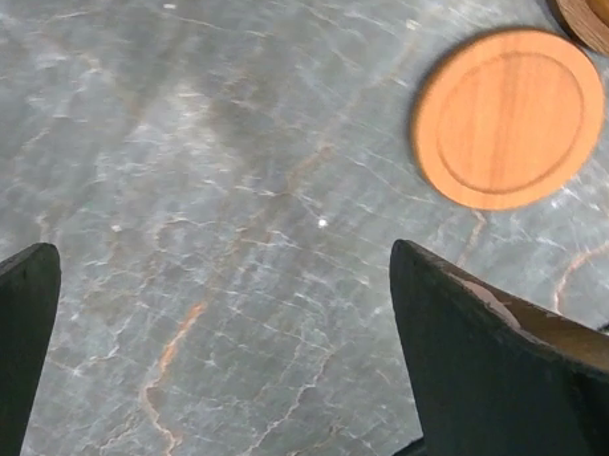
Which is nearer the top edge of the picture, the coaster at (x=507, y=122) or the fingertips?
The coaster at (x=507, y=122)
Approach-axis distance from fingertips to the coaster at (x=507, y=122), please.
~11.1 centimeters
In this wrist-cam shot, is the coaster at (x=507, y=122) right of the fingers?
Yes
